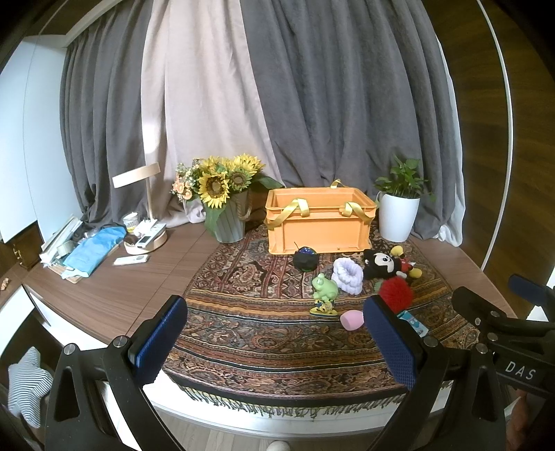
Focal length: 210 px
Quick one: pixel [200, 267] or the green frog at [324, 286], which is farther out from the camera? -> For the green frog at [324, 286] versus pixel [200, 267], the deeper object is pixel [200, 267].
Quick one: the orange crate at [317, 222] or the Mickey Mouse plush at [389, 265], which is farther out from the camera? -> For the Mickey Mouse plush at [389, 265] versus the orange crate at [317, 222], the deeper object is the orange crate.
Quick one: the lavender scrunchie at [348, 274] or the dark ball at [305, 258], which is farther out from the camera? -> For the dark ball at [305, 258] versus the lavender scrunchie at [348, 274], the deeper object is the dark ball.
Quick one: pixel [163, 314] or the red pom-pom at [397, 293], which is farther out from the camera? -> For the red pom-pom at [397, 293] versus pixel [163, 314], the deeper object is the red pom-pom at [397, 293].
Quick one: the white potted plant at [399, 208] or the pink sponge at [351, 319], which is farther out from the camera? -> For the pink sponge at [351, 319] versus the white potted plant at [399, 208], the deeper object is the white potted plant.
